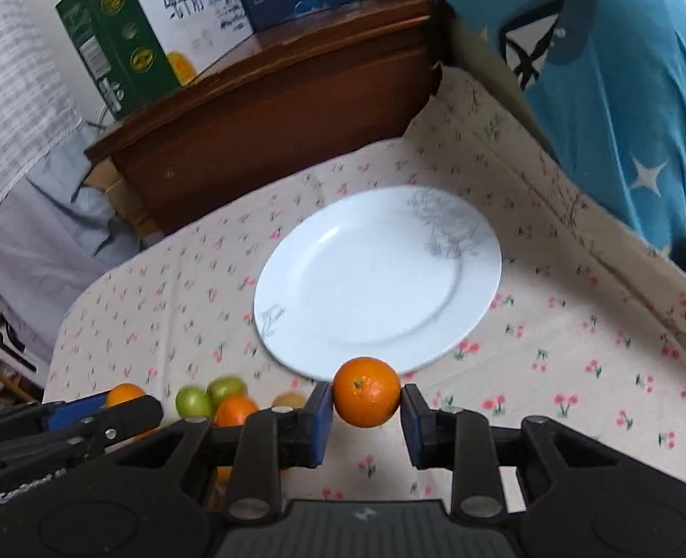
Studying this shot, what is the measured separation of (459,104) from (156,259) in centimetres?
40.4

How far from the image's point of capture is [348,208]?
15.01 inches

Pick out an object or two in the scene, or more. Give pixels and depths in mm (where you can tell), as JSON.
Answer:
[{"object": "tabletop", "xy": [581, 367], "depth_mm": 209}, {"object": "small orange", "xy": [366, 391], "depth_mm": 139}, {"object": "large orange", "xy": [125, 394]}]

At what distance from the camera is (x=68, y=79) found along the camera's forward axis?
64.7 centimetres

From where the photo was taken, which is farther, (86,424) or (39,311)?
(39,311)

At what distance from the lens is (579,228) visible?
226mm

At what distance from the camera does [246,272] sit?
38.8cm

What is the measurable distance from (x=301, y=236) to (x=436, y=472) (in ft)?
0.815

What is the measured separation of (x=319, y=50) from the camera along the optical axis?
37.7 centimetres

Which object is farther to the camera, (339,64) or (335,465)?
(339,64)

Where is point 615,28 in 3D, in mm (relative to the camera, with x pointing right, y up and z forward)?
(126, 122, 125)

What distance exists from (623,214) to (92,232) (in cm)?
79.6

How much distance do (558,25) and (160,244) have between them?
1.631 ft

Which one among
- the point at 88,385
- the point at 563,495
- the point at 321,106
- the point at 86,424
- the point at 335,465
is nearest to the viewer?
the point at 563,495

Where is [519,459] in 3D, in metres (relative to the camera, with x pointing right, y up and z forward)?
(0.044, -0.045, 0.084)

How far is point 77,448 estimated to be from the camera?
116 millimetres

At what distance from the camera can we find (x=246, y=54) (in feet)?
1.312

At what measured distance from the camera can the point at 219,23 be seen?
48.5 cm
